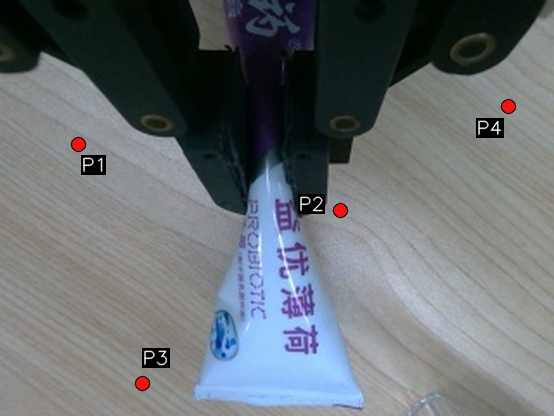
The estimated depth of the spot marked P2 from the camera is fourteen centimetres.
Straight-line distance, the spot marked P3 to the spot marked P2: ten centimetres.
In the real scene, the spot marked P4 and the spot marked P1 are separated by fifteen centimetres, point to point.
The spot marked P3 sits fifteen centimetres from the camera.
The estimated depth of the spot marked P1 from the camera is fourteen centimetres.
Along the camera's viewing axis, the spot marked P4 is thirteen centimetres out.
